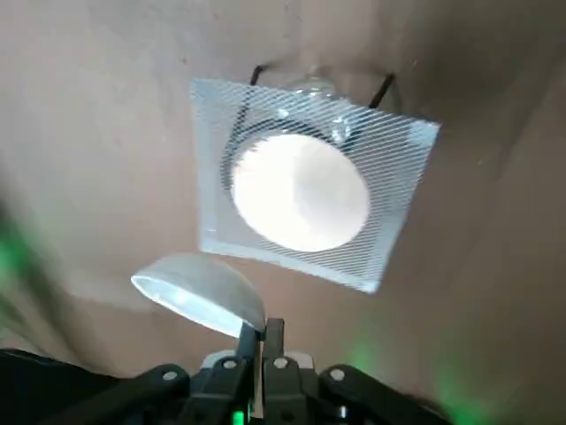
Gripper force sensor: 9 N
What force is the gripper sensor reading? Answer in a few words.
9 N

Using depth, how far is the spot at pixel x=546, y=260 from the spot at pixel x=193, y=140? Roughly is fine.
37 cm

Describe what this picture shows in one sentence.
A black gripper holds a white rounded bowl near a square wire mesh with a white round center, set on a dark stand above a clear glass object.

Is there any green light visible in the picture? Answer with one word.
Yes

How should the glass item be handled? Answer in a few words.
Gently, keeping it upright.

